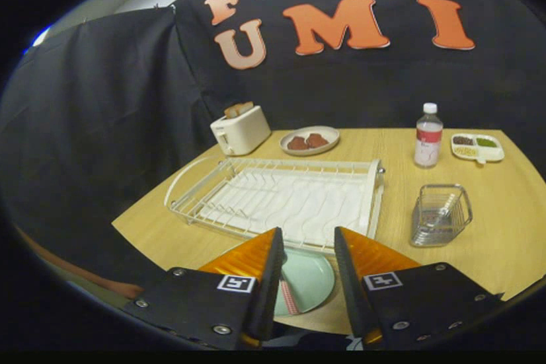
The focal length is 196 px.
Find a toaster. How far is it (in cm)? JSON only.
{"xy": [239, 129], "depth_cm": 63.7}
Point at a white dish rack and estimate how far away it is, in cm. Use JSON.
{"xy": [280, 198], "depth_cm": 44.9}
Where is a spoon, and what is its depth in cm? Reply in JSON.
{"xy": [289, 296], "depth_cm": 22.8}
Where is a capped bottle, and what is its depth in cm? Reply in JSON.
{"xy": [429, 136], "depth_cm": 36.5}
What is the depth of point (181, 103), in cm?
91.5
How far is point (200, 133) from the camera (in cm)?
101.5
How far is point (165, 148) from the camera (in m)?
0.941
